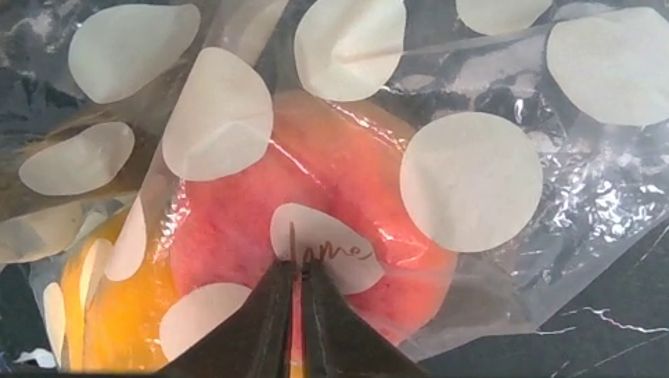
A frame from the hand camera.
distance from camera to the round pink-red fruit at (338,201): 13.4 cm.
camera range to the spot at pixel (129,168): 17.5 cm.
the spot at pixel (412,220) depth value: 13.4 cm.
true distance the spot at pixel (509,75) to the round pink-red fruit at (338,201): 4.7 cm.
